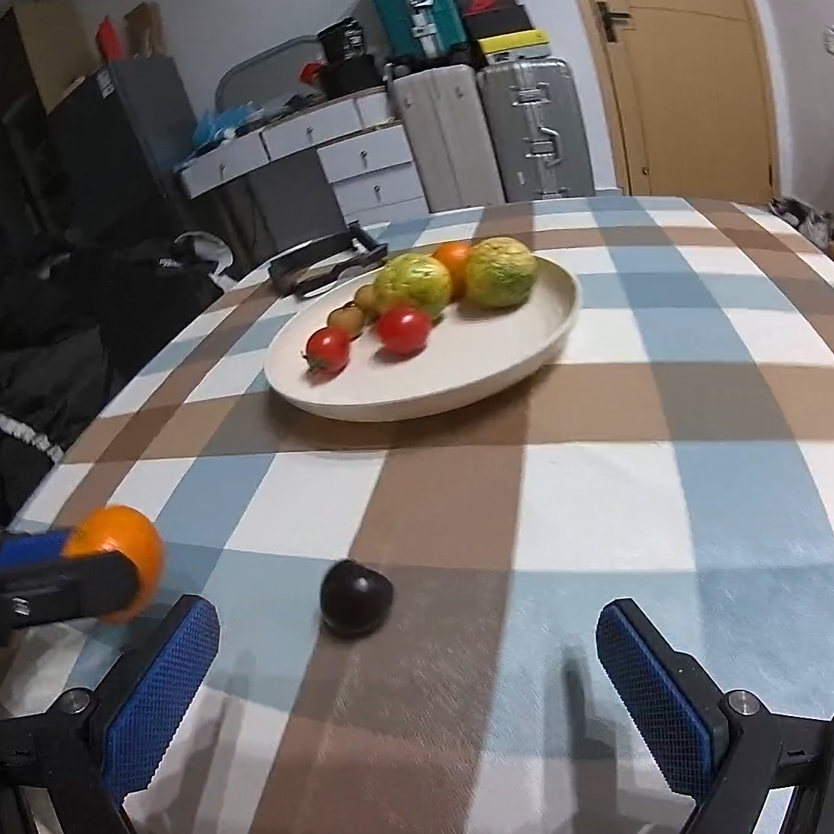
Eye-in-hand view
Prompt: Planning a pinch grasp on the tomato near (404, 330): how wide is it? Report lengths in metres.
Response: 0.032

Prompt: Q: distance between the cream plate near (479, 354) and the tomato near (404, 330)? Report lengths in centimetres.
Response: 4.6

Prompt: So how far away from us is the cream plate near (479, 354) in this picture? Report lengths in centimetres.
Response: 25.7

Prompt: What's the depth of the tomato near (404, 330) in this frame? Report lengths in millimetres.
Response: 258

